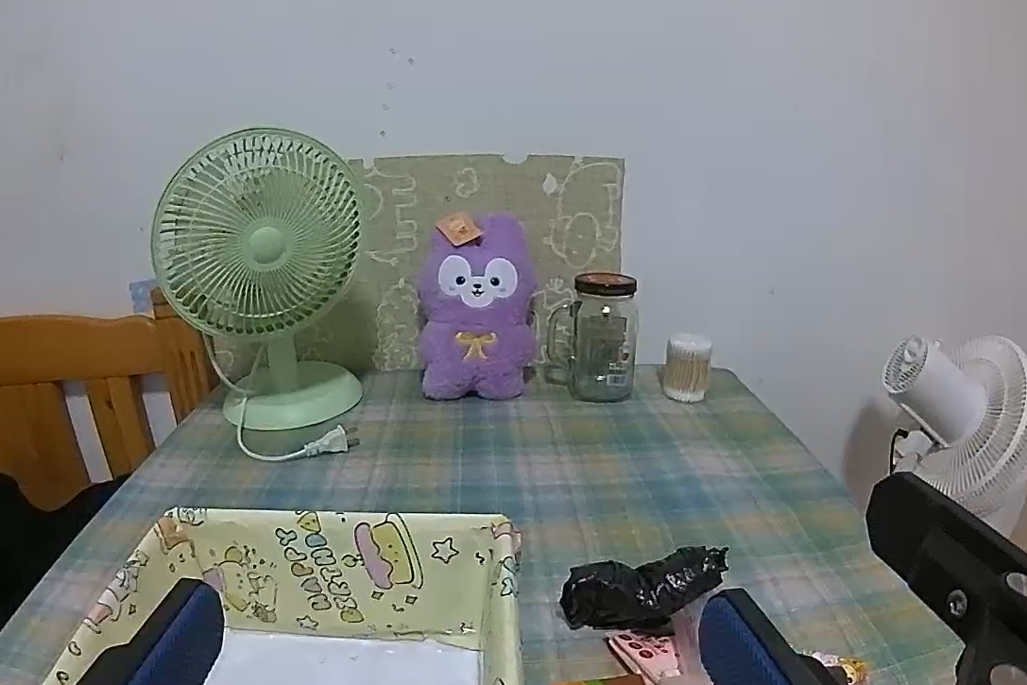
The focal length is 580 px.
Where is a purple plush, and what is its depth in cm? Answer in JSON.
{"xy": [475, 288], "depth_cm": 65.2}
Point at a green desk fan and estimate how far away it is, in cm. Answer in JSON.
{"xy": [260, 220], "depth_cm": 50.0}
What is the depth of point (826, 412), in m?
0.80
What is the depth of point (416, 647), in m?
0.32
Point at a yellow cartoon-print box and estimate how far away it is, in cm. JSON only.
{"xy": [312, 574], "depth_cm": 30.8}
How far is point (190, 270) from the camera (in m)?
0.50
